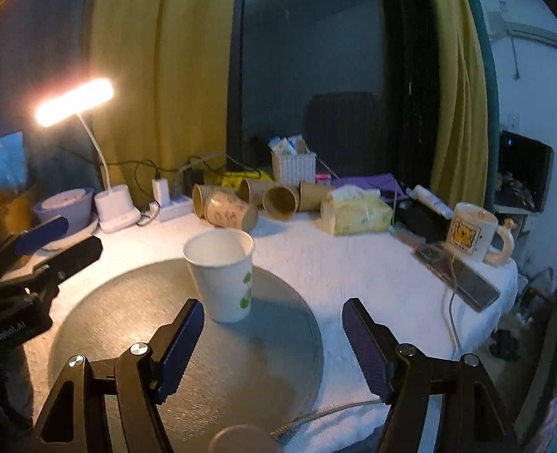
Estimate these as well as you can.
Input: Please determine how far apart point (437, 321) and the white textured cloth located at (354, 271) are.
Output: Roughly 14.3 centimeters.
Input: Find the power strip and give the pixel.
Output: (174, 209)
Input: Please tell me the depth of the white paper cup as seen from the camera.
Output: Roughly 20.4 centimeters.
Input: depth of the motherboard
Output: Motherboard not found.
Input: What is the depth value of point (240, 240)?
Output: Roughly 25.1 centimeters.
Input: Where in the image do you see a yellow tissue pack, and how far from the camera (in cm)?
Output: (356, 213), 41.5 centimeters
